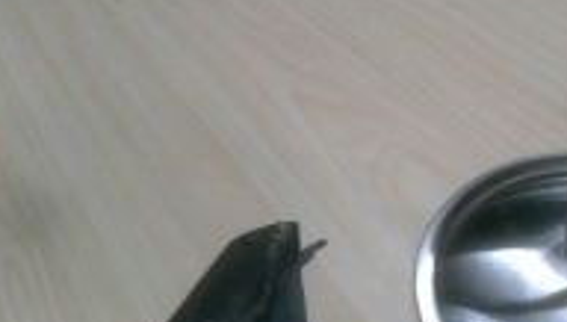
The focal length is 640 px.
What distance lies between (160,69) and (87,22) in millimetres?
95

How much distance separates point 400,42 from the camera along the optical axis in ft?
1.341

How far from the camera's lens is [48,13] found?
0.526 meters

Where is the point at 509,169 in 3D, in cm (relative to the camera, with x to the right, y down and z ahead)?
(11.3, 0.4, 31.0)

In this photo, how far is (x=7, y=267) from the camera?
0.355 metres

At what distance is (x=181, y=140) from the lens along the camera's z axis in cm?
39.2

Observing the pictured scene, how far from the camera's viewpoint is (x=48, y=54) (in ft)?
1.593

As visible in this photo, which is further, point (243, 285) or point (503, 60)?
point (503, 60)

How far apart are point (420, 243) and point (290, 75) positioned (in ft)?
0.518

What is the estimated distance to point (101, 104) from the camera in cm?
43.3

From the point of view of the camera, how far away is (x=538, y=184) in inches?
11.76

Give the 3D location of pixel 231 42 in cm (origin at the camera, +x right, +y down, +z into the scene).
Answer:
(-3.1, -7.7, 44.9)

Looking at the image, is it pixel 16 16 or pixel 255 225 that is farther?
pixel 16 16

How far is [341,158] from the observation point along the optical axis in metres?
0.351

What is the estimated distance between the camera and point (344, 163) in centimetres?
34.7

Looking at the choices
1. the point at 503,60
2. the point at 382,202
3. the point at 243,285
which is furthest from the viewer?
the point at 503,60

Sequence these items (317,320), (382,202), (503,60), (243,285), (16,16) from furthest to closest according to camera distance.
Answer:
1. (16,16)
2. (503,60)
3. (382,202)
4. (317,320)
5. (243,285)

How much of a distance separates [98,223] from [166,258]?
0.050 meters

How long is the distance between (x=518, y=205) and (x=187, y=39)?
0.861 ft

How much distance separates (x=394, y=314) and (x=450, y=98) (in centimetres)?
14.3

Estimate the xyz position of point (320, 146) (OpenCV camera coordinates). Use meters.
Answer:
(0.022, -0.008, 0.361)

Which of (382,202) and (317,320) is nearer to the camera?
(317,320)

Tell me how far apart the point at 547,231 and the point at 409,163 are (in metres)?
0.085
